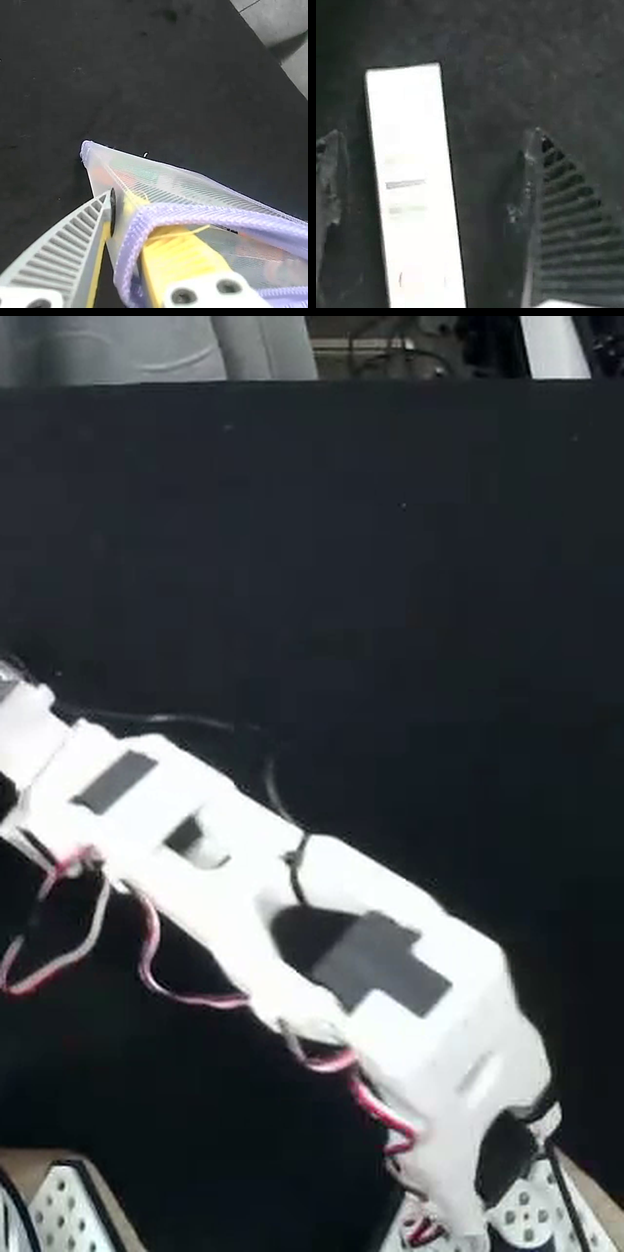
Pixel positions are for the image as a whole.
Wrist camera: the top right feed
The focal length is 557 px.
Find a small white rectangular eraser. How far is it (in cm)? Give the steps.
Position in the image: (412, 208)
Endpoints: (380, 216), (454, 208)
Apparent size = sqrt((454 - 380)**2 + (216 - 208)**2) = 74 px
True size ~ 1.7 cm
Distance from the camera = focal length * true size / apparent size = 557 * 1.7 / 74 = 12.8 cm
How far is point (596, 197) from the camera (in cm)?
10.8
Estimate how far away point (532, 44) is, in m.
0.146
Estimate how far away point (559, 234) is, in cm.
9.8
